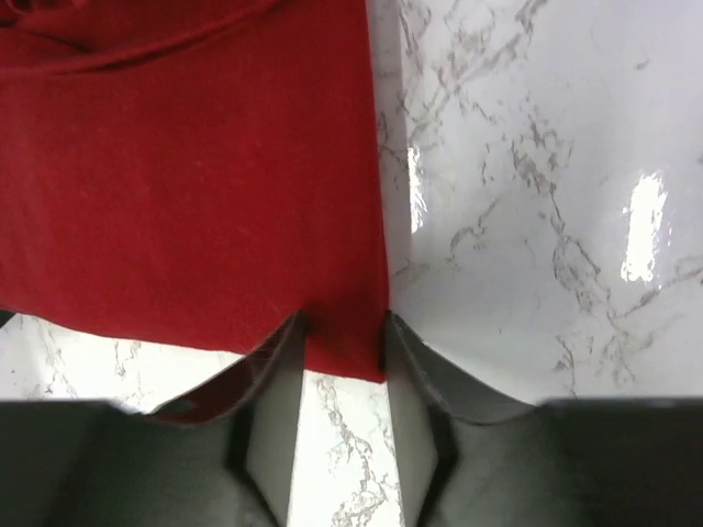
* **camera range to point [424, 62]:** 12.2 cm.
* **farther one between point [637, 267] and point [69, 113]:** Point [69, 113].
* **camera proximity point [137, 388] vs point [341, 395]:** Point [341, 395].
